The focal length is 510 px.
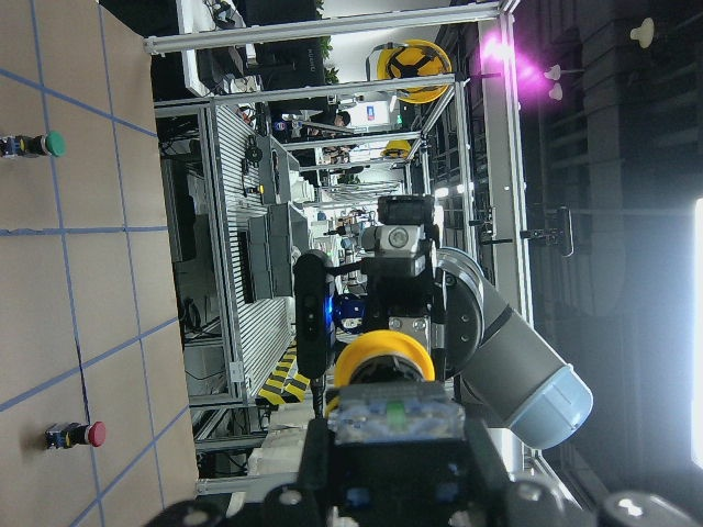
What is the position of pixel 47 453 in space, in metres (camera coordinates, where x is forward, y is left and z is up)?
(0.789, 0.477, -0.293)

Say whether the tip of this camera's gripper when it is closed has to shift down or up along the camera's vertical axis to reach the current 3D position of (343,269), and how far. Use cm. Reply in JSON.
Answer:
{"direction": "up", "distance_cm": 5.5}

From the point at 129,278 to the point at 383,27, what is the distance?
2.822ft

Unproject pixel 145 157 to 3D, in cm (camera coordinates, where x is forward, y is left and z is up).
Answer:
(125.2, 51.3, 26.6)

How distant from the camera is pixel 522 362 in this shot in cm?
42.2

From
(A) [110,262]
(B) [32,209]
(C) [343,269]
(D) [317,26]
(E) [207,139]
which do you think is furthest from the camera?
(E) [207,139]

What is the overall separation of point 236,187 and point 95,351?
129.6 centimetres

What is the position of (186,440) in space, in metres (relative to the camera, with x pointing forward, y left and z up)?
(1.356, 0.448, -0.467)

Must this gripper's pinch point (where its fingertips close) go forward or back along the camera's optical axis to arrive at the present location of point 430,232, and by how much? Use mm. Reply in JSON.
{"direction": "forward", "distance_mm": 84}

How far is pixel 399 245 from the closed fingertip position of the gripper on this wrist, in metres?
0.092

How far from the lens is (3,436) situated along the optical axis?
698 mm

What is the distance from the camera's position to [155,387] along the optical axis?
3.911 feet

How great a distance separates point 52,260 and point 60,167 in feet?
0.561

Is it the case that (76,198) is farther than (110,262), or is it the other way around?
(110,262)

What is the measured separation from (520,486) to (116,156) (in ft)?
3.820

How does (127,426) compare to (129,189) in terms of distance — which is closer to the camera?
(127,426)

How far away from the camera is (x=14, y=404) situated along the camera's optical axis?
2.377 ft

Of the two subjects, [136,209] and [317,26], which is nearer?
[136,209]

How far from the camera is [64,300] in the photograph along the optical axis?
2.841 feet

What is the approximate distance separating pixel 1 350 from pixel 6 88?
1.282 feet

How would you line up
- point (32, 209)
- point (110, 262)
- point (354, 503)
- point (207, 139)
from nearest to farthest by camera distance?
point (354, 503) < point (32, 209) < point (110, 262) < point (207, 139)

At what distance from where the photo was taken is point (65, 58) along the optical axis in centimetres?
92.9

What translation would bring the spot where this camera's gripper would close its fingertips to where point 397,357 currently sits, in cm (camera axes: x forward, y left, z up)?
(2.3, -0.3, 2.4)

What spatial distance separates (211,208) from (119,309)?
91.3 cm

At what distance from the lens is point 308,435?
146 mm

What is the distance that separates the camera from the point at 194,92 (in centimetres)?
182.2

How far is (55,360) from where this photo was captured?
0.828 metres
